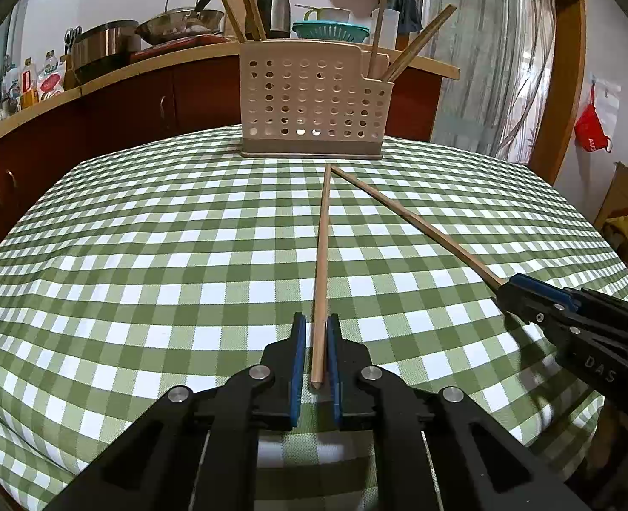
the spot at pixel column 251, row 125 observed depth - 277 mm
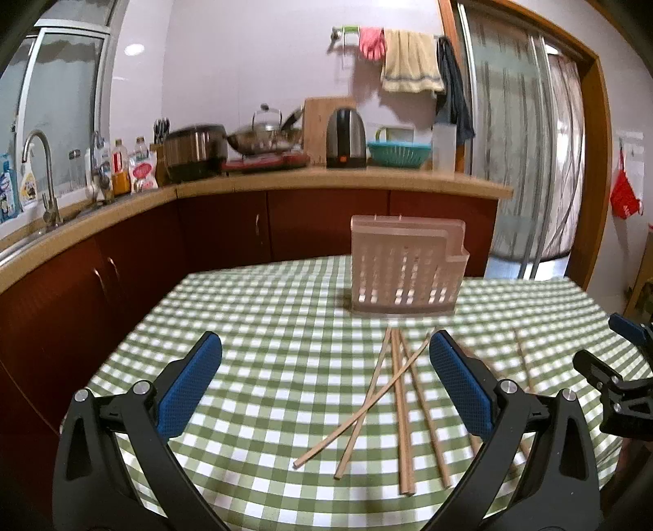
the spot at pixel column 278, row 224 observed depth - 762 mm
